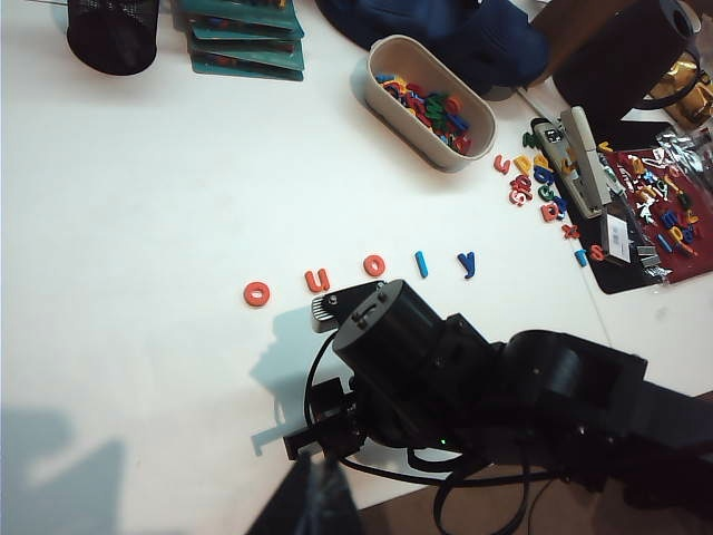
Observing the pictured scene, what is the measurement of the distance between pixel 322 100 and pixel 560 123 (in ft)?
1.18

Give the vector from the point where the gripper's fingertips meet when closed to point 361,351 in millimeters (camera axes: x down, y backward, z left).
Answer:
(8, -184, -7)

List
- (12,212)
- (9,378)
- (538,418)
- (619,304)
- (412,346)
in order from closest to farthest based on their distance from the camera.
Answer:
(538,418) → (412,346) → (9,378) → (12,212) → (619,304)

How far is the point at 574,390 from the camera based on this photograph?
248mm

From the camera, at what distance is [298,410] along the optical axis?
467 mm

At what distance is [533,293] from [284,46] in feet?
1.41

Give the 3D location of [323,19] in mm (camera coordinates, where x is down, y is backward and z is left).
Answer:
(-331, -675, 56)

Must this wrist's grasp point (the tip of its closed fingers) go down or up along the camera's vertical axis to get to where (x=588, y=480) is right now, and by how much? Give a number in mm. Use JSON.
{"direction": "down", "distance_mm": 66}

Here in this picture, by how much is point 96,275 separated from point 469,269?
1.307 ft

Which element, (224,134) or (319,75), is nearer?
(224,134)

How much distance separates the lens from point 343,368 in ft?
1.64

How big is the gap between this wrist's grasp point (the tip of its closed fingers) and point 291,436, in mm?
293

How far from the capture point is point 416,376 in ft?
0.91

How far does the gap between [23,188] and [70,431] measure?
21.5 centimetres

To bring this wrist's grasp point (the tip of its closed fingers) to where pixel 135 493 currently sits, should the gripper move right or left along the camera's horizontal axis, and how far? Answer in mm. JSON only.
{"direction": "left", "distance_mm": 169}

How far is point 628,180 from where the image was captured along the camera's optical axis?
0.80m

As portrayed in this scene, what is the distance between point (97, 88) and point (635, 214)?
734 millimetres

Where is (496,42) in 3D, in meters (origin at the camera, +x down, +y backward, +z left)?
(-0.294, -0.661, -0.169)

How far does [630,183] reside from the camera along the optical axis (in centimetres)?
79.8

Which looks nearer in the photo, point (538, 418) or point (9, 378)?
point (538, 418)

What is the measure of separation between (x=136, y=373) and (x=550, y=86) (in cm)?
74.9

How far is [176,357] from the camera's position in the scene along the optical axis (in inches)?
17.40

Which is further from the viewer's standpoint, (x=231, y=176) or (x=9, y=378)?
(x=231, y=176)

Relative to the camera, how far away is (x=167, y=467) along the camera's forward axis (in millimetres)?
408

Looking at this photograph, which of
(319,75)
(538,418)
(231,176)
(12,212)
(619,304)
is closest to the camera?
(538,418)

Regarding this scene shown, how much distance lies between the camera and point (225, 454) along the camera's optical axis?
42.9 cm

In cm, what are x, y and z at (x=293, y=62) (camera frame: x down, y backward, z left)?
(-24.6, -60.6, 8.6)
